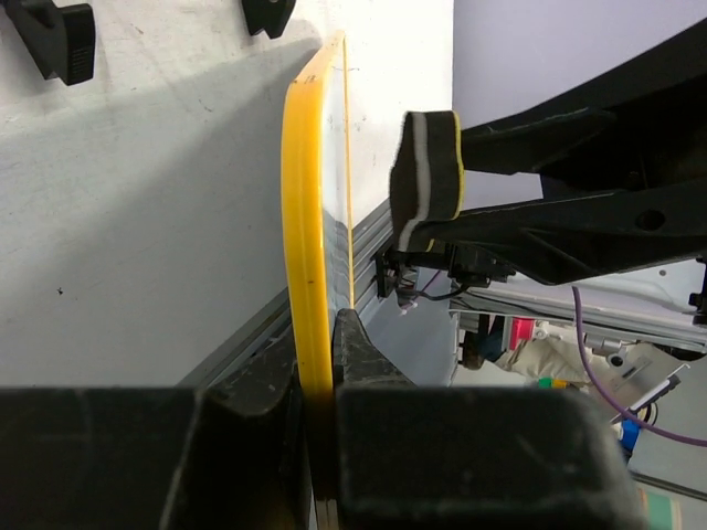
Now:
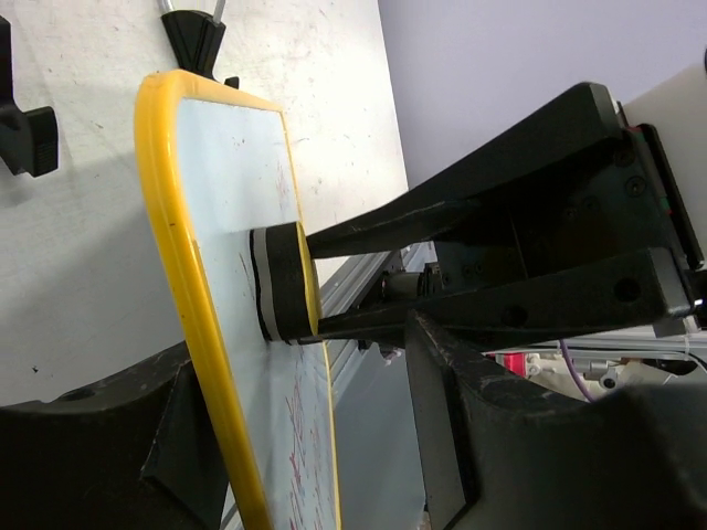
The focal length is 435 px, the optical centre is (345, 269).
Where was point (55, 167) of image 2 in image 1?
[91, 76]
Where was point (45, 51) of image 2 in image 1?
out of view
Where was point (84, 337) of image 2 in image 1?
[110, 262]
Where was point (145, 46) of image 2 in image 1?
out of view
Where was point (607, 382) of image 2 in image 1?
[614, 360]
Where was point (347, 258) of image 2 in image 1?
[379, 204]
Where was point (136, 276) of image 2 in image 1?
[167, 203]
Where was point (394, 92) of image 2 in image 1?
[455, 24]
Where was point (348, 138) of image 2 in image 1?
[399, 73]
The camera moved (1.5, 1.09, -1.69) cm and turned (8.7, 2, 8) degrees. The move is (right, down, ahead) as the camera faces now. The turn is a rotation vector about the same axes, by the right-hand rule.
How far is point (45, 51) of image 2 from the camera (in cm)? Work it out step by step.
In image 1: out of view, so can't triangulate
Estimated depth ≈ 22.4 cm
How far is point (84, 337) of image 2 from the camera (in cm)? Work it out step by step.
In image 1: (110, 262)
Lens distortion: small
Without the rotation = (110, 262) rotated by (-8.7, -2, -8) degrees = (92, 364)
Disparity in y = 364 − 337 = 27 px
Pixels from centre = 364 − 269 = 95 px
Depth = (focal length × move down − pixels from centre × move ahead) / disparity = (435 × 1.09 − 95 × (-1.69)) / 27 = (474.15 − (-160.55)) / 27 = 634.7 / 27 = 23.5 cm
